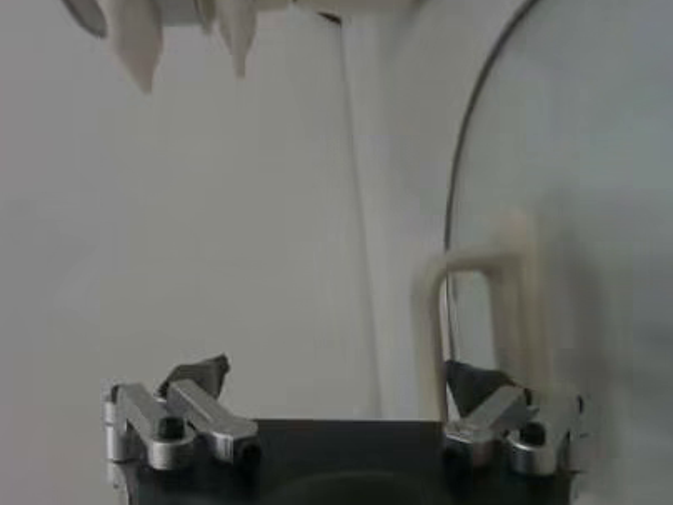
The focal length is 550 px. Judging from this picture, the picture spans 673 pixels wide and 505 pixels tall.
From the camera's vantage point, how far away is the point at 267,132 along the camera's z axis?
0.613 m

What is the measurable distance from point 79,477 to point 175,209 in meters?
0.295

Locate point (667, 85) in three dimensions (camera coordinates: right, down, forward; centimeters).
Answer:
(10.4, -5.2, 17.3)

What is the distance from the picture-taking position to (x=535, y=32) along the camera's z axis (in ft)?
0.776

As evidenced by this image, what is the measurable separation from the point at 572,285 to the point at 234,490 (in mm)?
180

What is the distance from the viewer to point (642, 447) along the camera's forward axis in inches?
7.99

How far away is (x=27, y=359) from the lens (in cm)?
56.0

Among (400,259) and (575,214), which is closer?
(575,214)

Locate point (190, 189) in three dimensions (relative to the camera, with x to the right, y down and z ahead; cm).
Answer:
(-16.1, -7.0, 59.6)

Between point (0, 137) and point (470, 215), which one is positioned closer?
point (470, 215)

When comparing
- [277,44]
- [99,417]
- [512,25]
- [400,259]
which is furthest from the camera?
[277,44]

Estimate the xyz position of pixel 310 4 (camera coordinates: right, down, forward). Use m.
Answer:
(-0.016, -0.154, 0.335)

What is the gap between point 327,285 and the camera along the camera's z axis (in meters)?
0.606

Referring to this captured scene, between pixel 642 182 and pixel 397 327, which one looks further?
pixel 397 327

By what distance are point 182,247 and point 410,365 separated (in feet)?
0.910

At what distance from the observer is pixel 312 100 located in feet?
2.045

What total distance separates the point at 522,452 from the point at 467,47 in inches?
8.90

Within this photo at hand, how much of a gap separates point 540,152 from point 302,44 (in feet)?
1.481

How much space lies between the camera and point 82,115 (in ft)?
1.922

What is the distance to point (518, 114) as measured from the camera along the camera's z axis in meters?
0.258

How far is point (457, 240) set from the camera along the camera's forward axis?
34.9 cm

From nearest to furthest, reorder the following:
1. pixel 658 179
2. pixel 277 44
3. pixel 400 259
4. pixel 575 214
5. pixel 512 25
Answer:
1. pixel 658 179
2. pixel 575 214
3. pixel 512 25
4. pixel 400 259
5. pixel 277 44

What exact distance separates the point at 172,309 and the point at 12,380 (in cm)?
17.8
